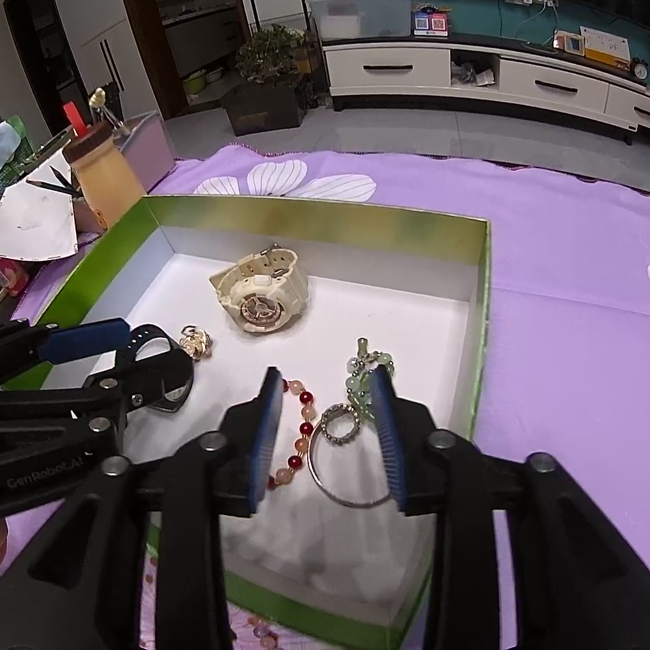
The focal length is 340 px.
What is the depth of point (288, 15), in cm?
145.2
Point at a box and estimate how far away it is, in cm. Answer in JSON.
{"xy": [396, 278], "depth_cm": 23.2}
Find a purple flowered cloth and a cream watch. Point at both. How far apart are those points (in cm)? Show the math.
Purple flowered cloth: at (600, 293), depth ≈ 20.9 cm
Cream watch: at (264, 290), depth ≈ 20.9 cm
Gap in the image plane ≈ 25.6 cm
Depth gap = 20.9 - 20.9 = 0.0 cm
Straight-line distance = √(gap in the image plane² + depth gap²) = √(25.6² + 0.0²) = 25.6 cm
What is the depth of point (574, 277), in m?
0.224
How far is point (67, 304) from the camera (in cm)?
20.6
